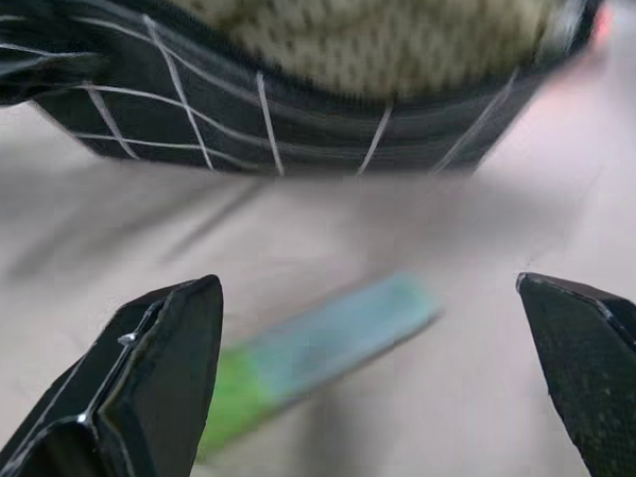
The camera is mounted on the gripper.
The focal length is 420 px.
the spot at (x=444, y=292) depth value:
0.177 m.
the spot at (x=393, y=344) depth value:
0.157 m.
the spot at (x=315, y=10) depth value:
0.129 m.
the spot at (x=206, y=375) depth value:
0.085 m.
